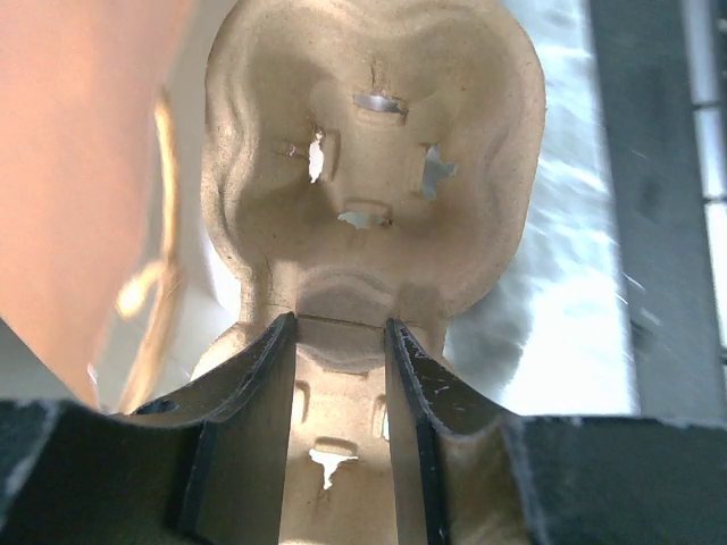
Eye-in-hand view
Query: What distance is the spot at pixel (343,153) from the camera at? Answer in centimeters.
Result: 17.3
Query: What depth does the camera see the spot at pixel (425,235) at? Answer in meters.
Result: 0.163
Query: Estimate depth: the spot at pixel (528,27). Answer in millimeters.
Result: 181
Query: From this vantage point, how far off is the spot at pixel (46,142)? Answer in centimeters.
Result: 16.3
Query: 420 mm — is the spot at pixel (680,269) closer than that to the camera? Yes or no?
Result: yes
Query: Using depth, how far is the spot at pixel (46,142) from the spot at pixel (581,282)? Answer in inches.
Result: 8.7
